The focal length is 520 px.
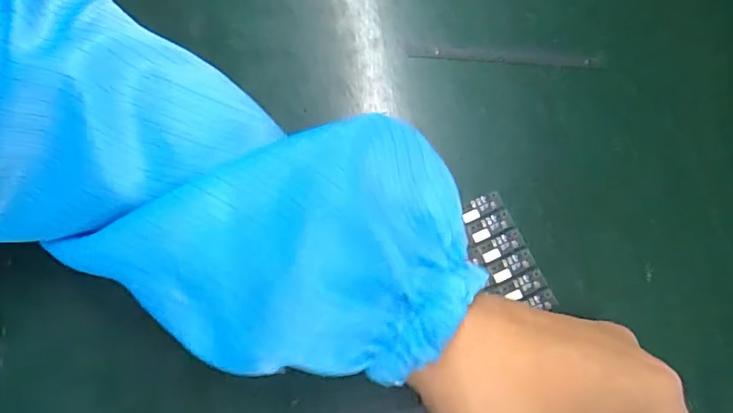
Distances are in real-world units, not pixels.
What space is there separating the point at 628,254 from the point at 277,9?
0.693 feet

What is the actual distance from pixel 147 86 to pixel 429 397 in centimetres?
13.9

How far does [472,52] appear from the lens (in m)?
0.265

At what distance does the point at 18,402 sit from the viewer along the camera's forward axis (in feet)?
0.729

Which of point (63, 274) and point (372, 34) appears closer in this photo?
point (63, 274)

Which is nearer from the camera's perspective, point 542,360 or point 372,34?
point 542,360

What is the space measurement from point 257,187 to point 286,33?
143mm

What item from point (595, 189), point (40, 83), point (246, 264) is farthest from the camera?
point (595, 189)

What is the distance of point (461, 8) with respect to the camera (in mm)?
269

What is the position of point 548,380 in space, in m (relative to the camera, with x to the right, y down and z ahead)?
(0.055, 0.053, 0.158)

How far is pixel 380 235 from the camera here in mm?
154

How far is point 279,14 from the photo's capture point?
0.271 meters

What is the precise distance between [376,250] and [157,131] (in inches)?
3.40

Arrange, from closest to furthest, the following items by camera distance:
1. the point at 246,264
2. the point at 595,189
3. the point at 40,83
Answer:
the point at 246,264 < the point at 40,83 < the point at 595,189

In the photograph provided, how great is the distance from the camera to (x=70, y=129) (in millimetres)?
175

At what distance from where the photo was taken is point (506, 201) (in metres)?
0.248

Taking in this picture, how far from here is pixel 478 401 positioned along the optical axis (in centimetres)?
15.6

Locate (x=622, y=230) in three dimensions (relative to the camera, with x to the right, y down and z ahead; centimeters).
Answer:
(12.0, 1.1, 24.4)

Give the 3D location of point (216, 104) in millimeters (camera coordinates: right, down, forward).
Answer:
(-53, -36, 183)

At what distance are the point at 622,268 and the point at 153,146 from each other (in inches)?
8.09

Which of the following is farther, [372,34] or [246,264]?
[372,34]

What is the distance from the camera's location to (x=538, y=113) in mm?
256

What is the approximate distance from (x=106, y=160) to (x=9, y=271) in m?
0.109
